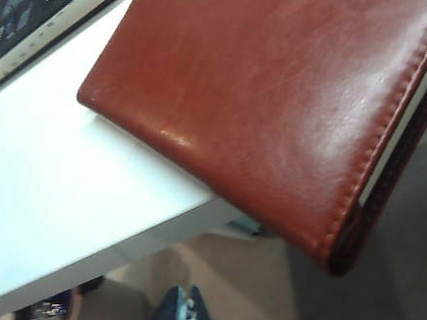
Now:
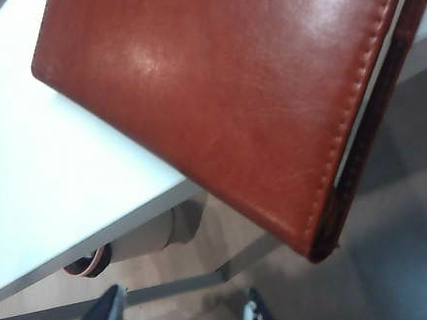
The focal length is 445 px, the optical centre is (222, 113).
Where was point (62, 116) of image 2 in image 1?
[90, 142]
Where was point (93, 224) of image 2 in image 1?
[93, 245]
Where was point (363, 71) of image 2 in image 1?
[403, 96]
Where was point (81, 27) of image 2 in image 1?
[138, 58]
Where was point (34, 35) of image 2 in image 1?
[84, 72]
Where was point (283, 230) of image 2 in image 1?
[302, 237]
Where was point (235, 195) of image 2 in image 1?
[258, 204]
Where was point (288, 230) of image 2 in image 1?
[307, 237]
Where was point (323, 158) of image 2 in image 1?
[354, 170]
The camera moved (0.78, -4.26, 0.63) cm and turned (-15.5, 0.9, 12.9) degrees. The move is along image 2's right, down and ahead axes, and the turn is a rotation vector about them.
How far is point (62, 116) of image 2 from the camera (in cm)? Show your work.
Same point in image 1: (90, 142)
Lens distortion: small
Corrected for the turn = (90, 142) rotated by (15.5, -0.9, -12.9) degrees = (77, 52)
Shift in y = 52 - 116 = -64 px
Pixels from centre = 52 - 113 = -61 px
Depth = (focal length · move down - pixels from centre · move ahead) / shift = (445 · (-4.26) - (-61) · 0.63) / (-64) = (-1895.7 - (-38.43)) / (-64) = -1857.27 / (-64) = 29.0 cm
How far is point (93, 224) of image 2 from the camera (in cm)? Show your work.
Same point in image 1: (93, 245)
Lens distortion: small
Corrected for the turn = (93, 245) rotated by (15.5, -0.9, -12.9) degrees = (110, 147)
Shift in y = 147 - 224 = -77 px
Pixels from centre = 147 - 113 = 34 px
Depth = (focal length · move down - pixels from centre · move ahead) / shift = (445 · (-4.26) - 34 · 0.63) / (-77) = (-1895.7 - 21.42) / (-77) = -1917.12 / (-77) = 24.9 cm
